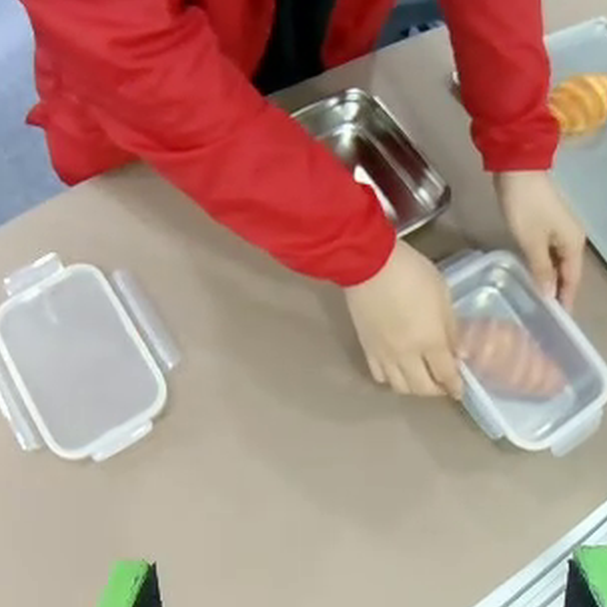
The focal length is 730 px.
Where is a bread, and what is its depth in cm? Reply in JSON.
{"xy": [585, 99], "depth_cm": 83.7}
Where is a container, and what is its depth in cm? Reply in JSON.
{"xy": [349, 121], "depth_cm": 80.9}
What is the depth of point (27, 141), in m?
1.716
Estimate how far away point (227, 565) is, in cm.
64.2
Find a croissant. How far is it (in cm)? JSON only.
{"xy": [505, 359], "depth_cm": 71.7}
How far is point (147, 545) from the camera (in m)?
0.637
